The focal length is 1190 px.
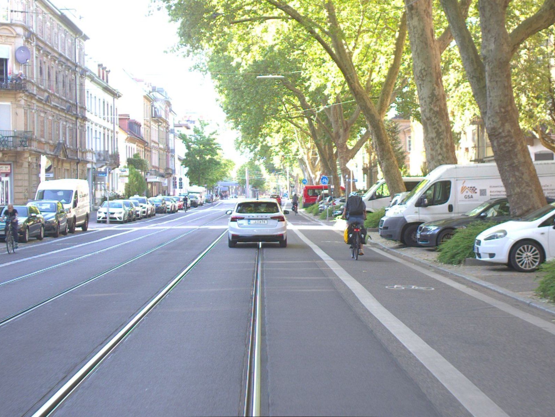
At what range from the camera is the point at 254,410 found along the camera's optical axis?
8414mm

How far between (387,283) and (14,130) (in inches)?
2252

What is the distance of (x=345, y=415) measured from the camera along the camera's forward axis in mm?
8307

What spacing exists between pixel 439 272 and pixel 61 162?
190 feet

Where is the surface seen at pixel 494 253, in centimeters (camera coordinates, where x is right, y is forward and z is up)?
(427, 2335, -87)

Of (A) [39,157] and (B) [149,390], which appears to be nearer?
(B) [149,390]

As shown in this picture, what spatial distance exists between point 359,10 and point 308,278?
36771mm

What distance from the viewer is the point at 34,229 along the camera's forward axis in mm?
44588

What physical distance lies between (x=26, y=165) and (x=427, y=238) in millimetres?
46777

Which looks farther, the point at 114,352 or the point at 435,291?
the point at 435,291

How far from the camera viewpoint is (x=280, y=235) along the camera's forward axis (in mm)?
33580

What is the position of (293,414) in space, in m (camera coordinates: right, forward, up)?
(0.11, 8.27, -1.42)

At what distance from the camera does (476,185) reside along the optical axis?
3487 cm

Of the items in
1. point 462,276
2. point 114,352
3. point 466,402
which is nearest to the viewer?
point 466,402

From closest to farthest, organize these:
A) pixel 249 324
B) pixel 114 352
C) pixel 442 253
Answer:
pixel 114 352 → pixel 249 324 → pixel 442 253

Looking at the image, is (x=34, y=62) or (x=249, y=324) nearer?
(x=249, y=324)

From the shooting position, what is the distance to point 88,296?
1819 centimetres

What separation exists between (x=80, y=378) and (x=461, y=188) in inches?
1019

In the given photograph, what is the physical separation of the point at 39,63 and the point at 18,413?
71885 mm

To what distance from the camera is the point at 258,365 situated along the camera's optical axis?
10773mm

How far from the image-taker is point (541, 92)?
207ft

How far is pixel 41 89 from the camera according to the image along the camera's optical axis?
77.2 meters

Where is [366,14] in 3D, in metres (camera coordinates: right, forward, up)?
(4.52, 60.05, 9.74)
